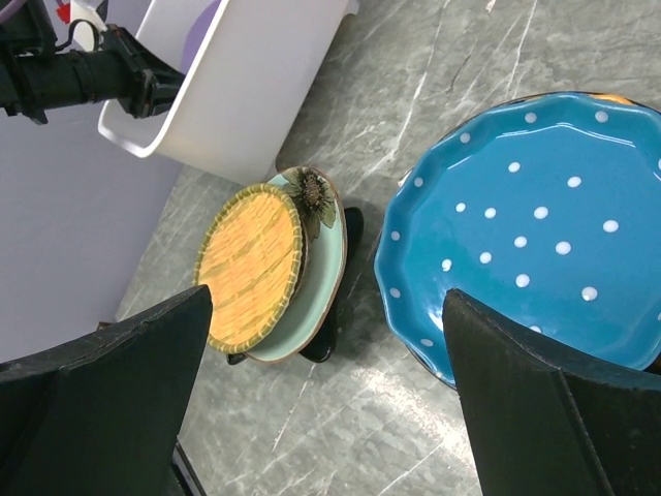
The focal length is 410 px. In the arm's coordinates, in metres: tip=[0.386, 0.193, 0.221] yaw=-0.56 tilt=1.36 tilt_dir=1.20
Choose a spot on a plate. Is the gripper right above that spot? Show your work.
Plate: pixel (529, 212)
Going straight down, the gripper lands at: (517, 358)
Gap right in the picture: about 0.041 m
Gap up in the picture: about 0.083 m
Picture right, in the arm's axes = (cos(yaw), sin(yaw)) = (cos(-0.56), sin(-0.56)) = (0.847, -0.531)
Picture up, in the arm's axes = (-sin(yaw), cos(yaw)) = (0.531, 0.847)
Move = gap right * picture right + gap up * picture up = 0.041 * (0.847, -0.531) + 0.083 * (0.531, 0.847) = (0.079, 0.049) m
Target = tip + move = (0.386, 0.193) + (0.079, 0.049) = (0.465, 0.242) m
Length of the move = sqrt(0.079^2 + 0.049^2) = 0.093 m
Lined up (within 0.02 m)? 0.093 >= 0.02, so no
